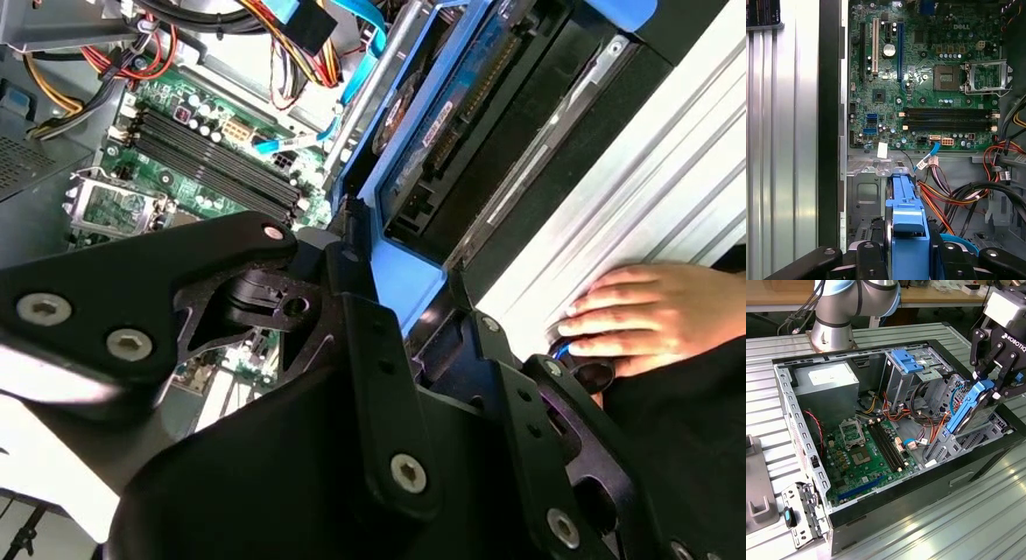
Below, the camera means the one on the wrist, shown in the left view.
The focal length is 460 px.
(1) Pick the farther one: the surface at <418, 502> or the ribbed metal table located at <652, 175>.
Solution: The ribbed metal table located at <652, 175>.
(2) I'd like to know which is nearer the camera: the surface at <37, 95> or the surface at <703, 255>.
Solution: The surface at <37, 95>.
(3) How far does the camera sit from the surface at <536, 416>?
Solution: 9.0 centimeters.
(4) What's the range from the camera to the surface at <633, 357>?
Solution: 45.0 centimeters.
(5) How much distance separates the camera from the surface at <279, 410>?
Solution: 7.2 centimeters.
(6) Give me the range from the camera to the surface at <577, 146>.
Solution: 20.6 centimeters.
